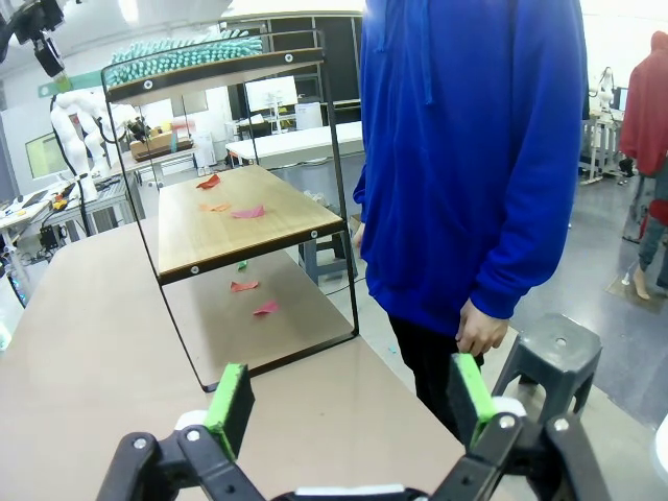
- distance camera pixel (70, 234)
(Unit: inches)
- 84.0 in
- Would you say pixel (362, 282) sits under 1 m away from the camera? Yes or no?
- no
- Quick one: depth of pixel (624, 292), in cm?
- 166.9 cm
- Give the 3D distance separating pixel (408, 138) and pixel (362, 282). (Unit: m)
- 1.860 m
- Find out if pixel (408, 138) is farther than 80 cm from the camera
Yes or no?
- no
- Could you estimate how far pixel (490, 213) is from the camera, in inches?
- 18.5 in
